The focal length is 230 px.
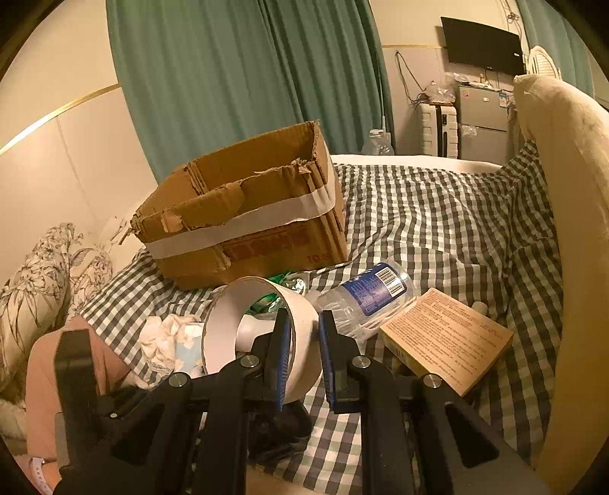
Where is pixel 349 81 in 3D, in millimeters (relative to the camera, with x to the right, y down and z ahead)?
(410, -1541, 1650)

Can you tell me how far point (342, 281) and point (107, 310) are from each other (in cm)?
33.3

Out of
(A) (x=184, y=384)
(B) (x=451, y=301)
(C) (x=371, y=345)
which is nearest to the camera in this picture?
(A) (x=184, y=384)

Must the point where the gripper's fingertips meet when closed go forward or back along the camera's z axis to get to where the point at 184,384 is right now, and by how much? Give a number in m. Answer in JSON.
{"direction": "back", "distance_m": 0.068}

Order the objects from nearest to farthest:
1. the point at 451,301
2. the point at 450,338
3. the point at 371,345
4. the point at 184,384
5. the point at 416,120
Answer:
the point at 184,384 → the point at 450,338 → the point at 451,301 → the point at 371,345 → the point at 416,120

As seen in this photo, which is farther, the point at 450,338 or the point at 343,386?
the point at 450,338

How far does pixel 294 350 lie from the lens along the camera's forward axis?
9.7 centimetres

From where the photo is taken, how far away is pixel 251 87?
144.6 cm

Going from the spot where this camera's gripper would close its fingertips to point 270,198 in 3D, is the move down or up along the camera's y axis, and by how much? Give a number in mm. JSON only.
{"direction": "up", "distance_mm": 94}

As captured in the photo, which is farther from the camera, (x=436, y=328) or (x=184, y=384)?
(x=436, y=328)

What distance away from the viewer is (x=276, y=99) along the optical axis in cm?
177.1

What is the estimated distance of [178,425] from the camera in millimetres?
46

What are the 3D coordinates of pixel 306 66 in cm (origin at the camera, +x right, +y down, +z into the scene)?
(2.0, -175.9, 167.1)

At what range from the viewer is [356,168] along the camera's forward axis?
1.577 ft

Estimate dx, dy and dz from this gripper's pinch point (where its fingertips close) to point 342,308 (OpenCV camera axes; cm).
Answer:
(3.3, 1.2, 7.6)

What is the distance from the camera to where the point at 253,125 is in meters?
1.493

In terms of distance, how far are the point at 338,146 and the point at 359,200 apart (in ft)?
6.612

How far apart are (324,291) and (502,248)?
228mm

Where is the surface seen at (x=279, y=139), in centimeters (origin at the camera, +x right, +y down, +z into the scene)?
(-4.5, -21.4, 40.1)

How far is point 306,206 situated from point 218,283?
179 millimetres

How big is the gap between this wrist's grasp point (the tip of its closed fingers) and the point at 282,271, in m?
0.190

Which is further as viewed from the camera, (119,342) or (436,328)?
(119,342)

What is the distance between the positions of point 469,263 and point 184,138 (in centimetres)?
131.1

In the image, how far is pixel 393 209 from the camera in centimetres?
36.2

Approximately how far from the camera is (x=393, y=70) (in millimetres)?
1408

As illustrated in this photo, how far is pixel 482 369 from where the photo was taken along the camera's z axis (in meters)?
0.115

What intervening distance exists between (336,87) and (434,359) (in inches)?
89.39
